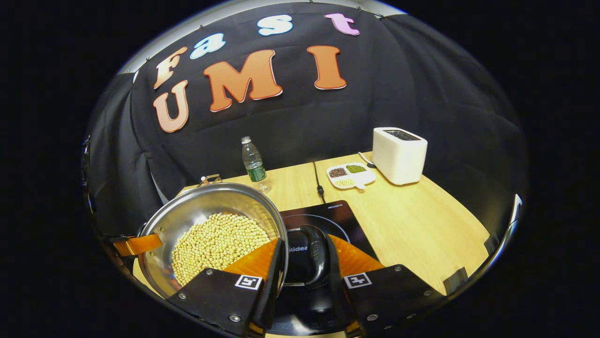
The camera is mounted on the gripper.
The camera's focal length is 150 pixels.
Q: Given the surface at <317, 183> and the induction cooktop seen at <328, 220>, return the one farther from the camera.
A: surface at <317, 183>
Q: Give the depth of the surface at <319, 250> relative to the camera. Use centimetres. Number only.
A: 10.8
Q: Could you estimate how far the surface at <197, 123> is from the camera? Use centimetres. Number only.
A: 62.3
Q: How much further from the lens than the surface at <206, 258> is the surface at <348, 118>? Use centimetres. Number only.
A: 57.1
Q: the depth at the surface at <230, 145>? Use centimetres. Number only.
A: 73.0
